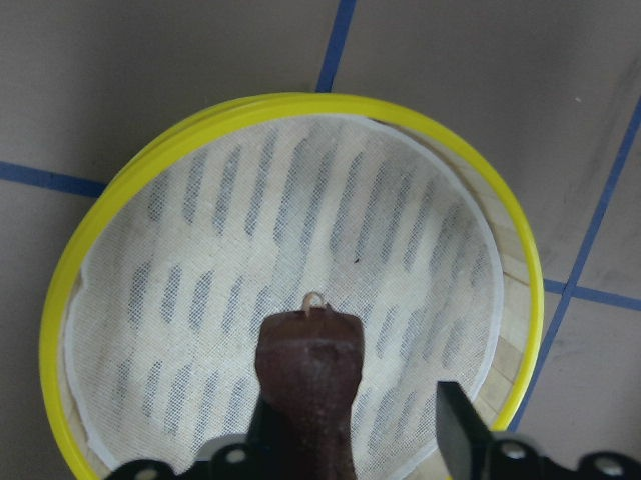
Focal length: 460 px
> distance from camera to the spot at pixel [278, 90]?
~28.4 cm
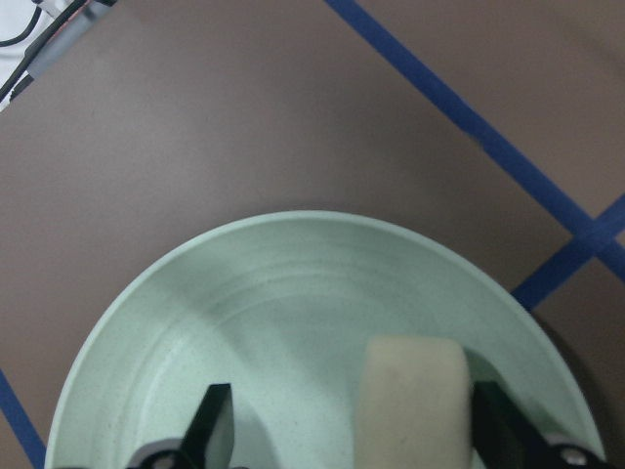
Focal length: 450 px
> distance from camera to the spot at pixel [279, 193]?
~20.2 cm
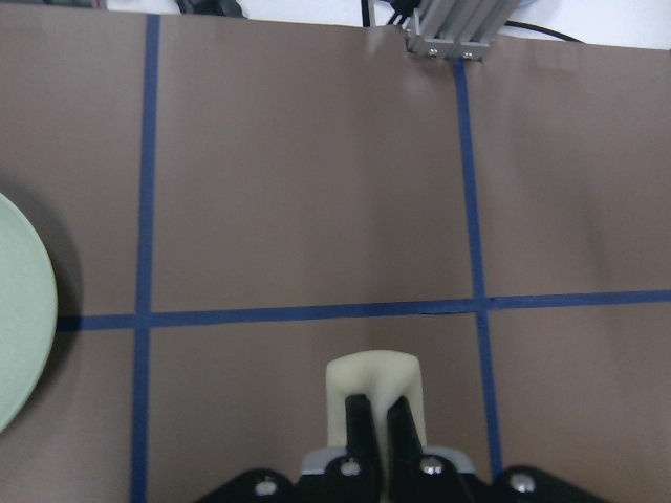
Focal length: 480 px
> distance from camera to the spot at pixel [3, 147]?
~33.1 cm
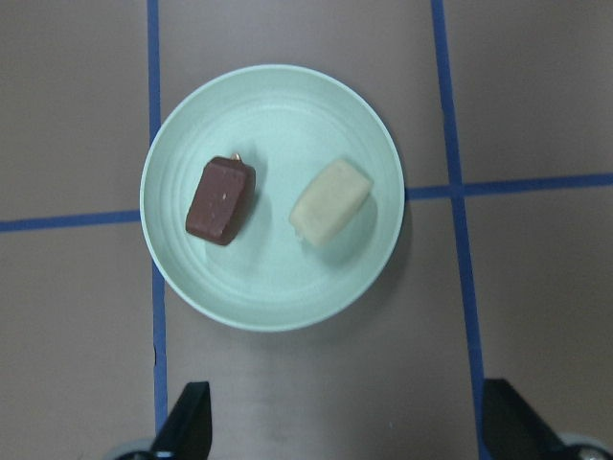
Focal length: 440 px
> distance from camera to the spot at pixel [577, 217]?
~33.5 cm
